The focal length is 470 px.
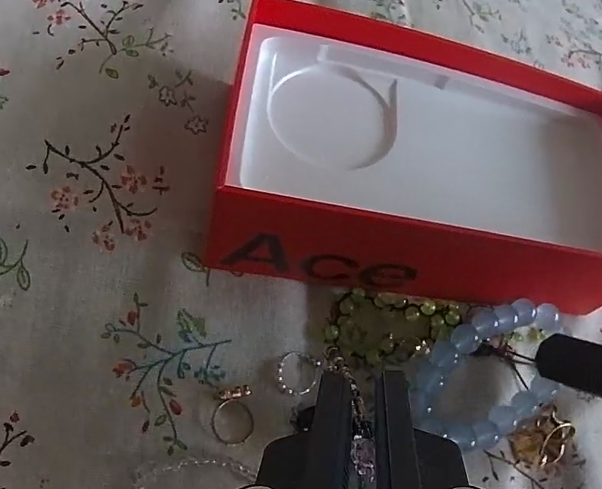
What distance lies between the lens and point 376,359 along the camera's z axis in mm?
215

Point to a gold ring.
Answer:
[231, 421]

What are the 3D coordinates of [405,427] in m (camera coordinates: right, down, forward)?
(0.018, 0.033, 0.097)

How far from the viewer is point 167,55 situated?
24.5 centimetres

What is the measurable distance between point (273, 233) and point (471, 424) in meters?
0.108

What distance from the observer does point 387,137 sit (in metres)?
0.221

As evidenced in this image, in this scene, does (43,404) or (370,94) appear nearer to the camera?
(43,404)

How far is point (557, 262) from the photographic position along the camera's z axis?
19.5 cm

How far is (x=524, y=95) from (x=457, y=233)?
10.1 centimetres

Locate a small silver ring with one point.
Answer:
(293, 374)

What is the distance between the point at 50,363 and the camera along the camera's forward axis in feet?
0.601

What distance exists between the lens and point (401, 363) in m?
0.216

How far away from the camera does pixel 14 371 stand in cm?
17.8

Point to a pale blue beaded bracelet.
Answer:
[476,378]

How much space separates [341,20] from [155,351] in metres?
0.147

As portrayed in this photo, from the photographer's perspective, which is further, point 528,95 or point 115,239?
point 528,95

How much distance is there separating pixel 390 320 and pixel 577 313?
0.319 feet

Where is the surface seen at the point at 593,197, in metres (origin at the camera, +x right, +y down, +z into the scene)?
(0.129, -0.021, 0.226)

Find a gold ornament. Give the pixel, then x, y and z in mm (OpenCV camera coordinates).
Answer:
[545,436], at (102, 83, 213)

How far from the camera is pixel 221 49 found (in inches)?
10.11

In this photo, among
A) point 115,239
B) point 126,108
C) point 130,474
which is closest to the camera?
point 130,474

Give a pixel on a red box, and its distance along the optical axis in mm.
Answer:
(431, 256), 194 mm

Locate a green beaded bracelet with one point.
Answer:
(385,324)
